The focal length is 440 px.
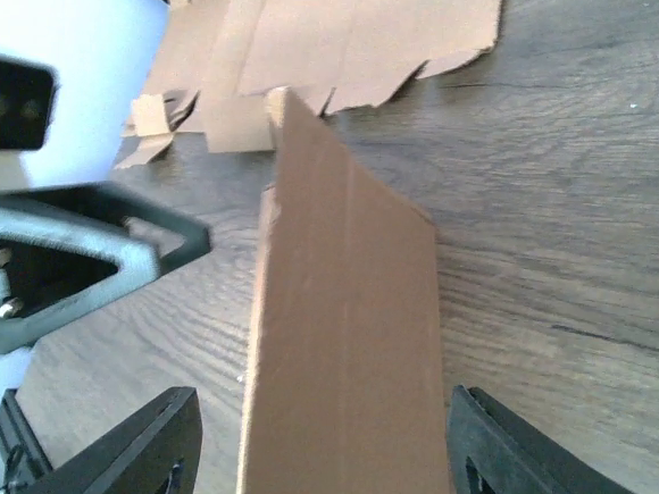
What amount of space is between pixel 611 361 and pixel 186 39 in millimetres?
658

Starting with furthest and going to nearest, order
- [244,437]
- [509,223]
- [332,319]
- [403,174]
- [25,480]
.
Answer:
1. [25,480]
2. [403,174]
3. [509,223]
4. [332,319]
5. [244,437]

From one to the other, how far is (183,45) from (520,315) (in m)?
0.610

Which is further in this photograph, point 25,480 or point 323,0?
point 25,480

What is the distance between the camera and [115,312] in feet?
1.716

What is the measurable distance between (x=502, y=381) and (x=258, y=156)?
305 millimetres

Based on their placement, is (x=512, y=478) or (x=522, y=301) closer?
(x=512, y=478)

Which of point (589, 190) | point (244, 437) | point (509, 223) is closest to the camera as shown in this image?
point (244, 437)

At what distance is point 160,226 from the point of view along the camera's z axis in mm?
227

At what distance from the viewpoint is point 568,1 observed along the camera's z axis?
0.881 ft

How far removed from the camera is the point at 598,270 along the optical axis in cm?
21.0

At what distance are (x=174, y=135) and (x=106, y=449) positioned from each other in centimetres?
57.3

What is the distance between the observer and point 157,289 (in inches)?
18.74

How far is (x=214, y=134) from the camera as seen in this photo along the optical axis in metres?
0.436

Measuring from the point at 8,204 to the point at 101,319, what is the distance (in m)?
0.417

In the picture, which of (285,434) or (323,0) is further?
(323,0)

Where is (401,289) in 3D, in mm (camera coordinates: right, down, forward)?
(36, 21, 222)

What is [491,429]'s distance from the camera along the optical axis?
0.072 m

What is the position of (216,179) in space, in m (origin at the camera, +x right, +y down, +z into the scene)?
(-0.121, -0.071, 0.471)

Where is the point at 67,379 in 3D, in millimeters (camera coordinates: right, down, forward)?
(-335, 170, 550)

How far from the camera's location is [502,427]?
0.071 meters

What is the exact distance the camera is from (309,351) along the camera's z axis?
0.501 feet

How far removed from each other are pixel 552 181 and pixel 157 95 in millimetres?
508
